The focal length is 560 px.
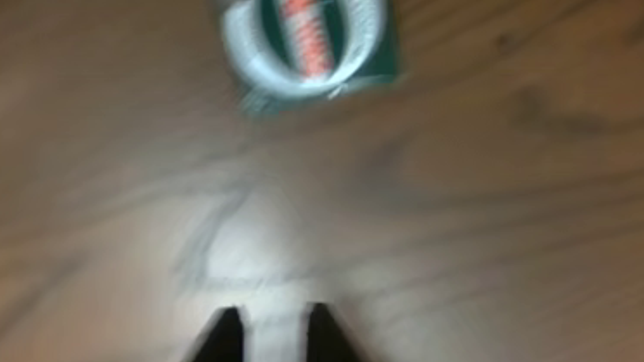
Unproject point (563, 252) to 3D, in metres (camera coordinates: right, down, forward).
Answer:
(0.113, 0.033, 0.277)

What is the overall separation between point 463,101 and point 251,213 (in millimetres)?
106

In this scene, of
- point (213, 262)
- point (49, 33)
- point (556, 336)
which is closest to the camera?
point (49, 33)

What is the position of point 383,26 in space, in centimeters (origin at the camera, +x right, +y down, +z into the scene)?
(2.2, -5.7, 20.8)

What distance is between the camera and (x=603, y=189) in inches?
10.52

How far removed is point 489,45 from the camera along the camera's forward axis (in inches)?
9.40

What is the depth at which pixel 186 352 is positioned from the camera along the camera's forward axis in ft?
0.93

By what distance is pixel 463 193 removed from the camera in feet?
0.86

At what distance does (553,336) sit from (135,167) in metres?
0.22

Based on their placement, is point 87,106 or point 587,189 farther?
point 587,189

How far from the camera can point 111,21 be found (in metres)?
0.22

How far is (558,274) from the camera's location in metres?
0.28

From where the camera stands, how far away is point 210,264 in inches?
10.44

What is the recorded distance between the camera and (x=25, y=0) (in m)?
0.21

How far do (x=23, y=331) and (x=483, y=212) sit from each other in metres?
0.23

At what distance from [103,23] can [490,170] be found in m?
0.18

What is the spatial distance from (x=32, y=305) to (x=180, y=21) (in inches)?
6.18

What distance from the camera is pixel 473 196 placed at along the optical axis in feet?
0.86

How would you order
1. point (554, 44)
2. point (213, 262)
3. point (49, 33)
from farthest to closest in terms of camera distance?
point (213, 262) → point (554, 44) → point (49, 33)

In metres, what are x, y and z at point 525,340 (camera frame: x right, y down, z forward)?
(0.100, 0.079, 0.294)

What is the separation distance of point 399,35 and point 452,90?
34 mm

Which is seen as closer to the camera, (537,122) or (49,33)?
(49,33)

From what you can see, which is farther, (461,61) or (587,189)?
(587,189)
